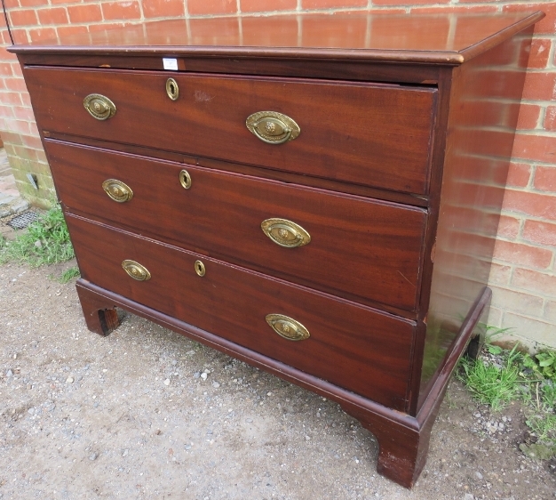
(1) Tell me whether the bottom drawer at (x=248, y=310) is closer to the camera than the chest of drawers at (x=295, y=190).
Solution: No.
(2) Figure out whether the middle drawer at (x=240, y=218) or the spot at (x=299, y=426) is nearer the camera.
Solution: middle drawer at (x=240, y=218)
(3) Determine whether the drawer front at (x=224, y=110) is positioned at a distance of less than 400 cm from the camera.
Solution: Yes.
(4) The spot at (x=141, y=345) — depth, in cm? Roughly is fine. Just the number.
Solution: 245
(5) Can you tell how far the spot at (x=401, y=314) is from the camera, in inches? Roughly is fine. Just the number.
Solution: 67
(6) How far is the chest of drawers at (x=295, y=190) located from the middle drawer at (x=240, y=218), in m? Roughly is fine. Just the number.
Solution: 0.19
